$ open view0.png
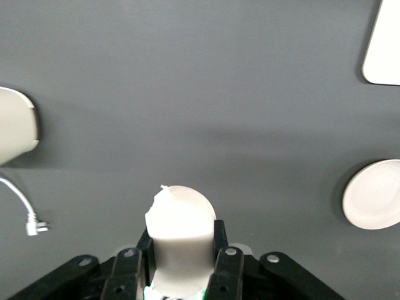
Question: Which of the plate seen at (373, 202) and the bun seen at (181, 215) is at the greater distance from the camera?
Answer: the plate

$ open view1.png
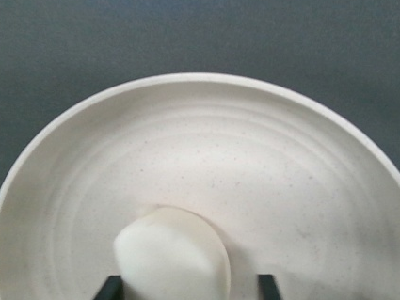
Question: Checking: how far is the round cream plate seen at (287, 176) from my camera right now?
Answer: 16.5 centimetres

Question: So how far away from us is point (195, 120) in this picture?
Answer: 16.3 centimetres

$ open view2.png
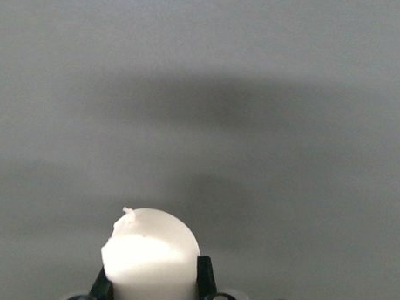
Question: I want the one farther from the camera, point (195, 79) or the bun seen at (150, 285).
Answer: point (195, 79)

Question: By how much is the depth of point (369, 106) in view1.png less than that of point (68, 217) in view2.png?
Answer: 10.1 centimetres

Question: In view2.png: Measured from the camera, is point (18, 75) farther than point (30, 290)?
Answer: no

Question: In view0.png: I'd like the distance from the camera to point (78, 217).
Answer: 60.5 centimetres

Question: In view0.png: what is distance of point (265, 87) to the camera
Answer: 51.0 centimetres

